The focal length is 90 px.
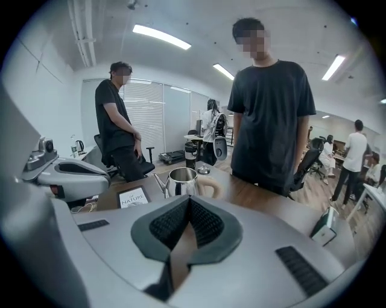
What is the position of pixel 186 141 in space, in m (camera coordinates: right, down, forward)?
(-0.193, -0.405, 3.391)

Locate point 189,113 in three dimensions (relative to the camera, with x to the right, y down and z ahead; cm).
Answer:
(-5.6, -143.5, 323.4)

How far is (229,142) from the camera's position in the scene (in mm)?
4662

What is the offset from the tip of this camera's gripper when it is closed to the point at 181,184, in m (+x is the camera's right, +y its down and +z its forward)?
(-0.023, 0.051, 0.172)

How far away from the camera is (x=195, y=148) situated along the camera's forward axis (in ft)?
2.054

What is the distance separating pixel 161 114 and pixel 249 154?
270.7cm

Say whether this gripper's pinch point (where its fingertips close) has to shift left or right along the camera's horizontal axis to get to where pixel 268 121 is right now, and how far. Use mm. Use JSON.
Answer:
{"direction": "right", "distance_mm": 390}

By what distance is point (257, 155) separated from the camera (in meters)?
0.447

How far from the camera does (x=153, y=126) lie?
2.515m

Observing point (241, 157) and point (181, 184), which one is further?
point (241, 157)

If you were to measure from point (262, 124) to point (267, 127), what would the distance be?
0.101 ft

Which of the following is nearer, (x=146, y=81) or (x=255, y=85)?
(x=255, y=85)

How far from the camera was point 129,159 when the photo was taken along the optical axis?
2.413ft

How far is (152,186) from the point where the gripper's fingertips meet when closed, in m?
0.466

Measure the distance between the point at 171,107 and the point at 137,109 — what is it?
1.075 meters

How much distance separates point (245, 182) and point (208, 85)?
432.5 centimetres

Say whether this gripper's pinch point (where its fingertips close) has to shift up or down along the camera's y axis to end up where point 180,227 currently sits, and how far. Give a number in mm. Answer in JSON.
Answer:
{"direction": "down", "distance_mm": 29}

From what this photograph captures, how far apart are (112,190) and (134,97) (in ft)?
8.325

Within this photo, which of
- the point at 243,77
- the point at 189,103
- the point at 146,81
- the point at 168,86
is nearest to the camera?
the point at 243,77

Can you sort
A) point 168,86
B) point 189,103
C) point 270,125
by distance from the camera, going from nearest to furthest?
point 270,125 → point 168,86 → point 189,103

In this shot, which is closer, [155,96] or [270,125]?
[270,125]

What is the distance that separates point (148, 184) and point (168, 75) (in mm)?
3259

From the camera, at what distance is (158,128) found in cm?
263.8

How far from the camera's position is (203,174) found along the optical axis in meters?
0.633

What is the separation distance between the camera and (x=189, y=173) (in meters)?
0.345

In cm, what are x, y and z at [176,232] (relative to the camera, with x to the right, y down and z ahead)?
(-1.5, 8.4, 7.4)

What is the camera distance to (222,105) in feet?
14.353
